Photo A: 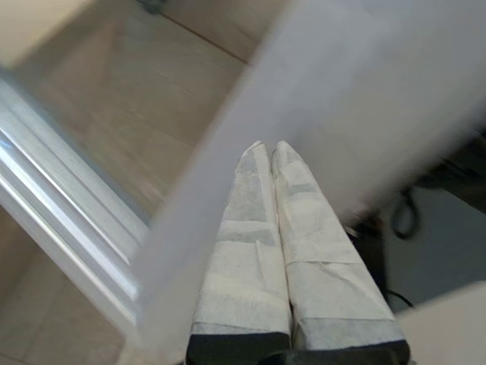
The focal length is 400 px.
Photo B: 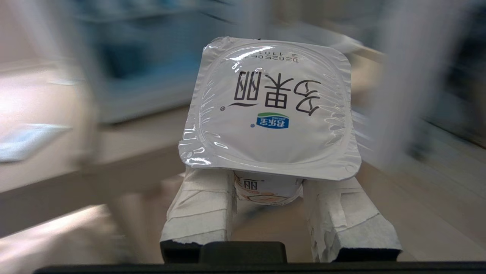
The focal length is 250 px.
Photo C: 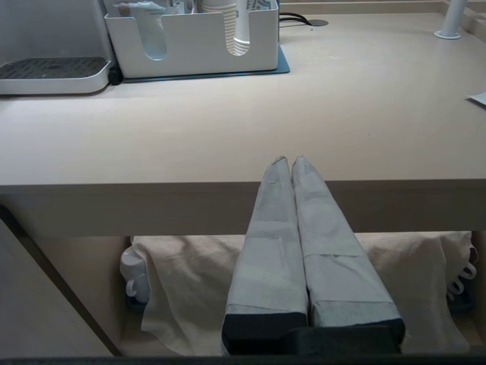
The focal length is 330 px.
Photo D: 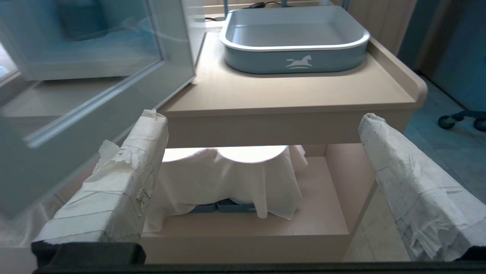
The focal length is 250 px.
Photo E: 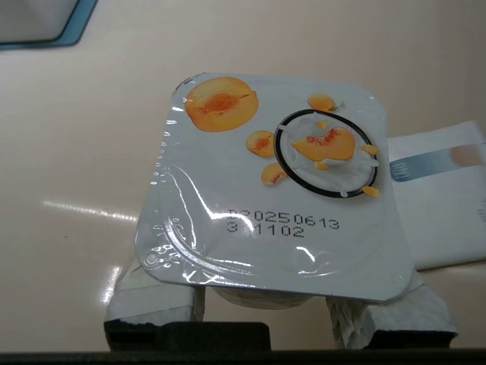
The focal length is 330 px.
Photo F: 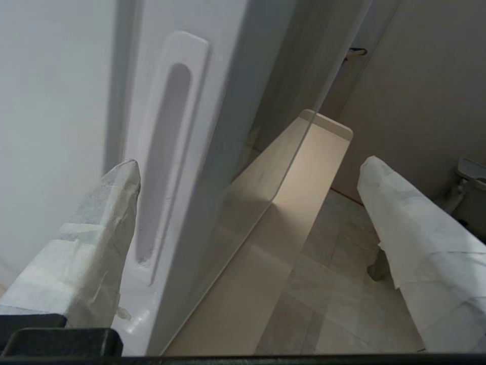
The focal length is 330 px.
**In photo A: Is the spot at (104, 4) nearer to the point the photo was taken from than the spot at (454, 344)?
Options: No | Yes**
No

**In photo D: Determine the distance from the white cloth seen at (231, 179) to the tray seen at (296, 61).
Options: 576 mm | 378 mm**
378 mm

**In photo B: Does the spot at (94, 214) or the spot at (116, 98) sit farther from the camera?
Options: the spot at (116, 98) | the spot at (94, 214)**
the spot at (94, 214)

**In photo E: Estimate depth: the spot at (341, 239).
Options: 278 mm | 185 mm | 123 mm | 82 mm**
82 mm

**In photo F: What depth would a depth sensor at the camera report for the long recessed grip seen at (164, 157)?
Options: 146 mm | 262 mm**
146 mm

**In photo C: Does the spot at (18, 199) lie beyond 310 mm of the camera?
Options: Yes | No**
Yes

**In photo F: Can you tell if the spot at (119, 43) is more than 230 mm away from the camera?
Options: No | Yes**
No

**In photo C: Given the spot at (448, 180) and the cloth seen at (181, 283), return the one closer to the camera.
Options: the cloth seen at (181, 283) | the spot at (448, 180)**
the spot at (448, 180)

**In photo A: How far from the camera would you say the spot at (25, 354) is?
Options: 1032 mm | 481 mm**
1032 mm

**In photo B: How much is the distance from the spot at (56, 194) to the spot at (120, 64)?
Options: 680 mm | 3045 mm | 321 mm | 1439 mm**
321 mm

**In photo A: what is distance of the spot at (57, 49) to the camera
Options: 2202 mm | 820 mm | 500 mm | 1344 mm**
500 mm

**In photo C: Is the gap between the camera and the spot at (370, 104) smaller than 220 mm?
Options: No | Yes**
No

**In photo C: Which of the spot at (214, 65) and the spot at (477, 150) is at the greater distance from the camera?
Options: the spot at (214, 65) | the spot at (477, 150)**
the spot at (214, 65)

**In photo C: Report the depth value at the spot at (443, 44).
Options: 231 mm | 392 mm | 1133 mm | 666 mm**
666 mm

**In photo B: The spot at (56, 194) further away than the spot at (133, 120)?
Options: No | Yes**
No

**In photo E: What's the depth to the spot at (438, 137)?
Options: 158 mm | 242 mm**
242 mm

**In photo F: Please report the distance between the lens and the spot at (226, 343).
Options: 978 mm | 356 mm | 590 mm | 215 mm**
356 mm

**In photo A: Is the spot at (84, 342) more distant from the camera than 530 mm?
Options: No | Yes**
Yes

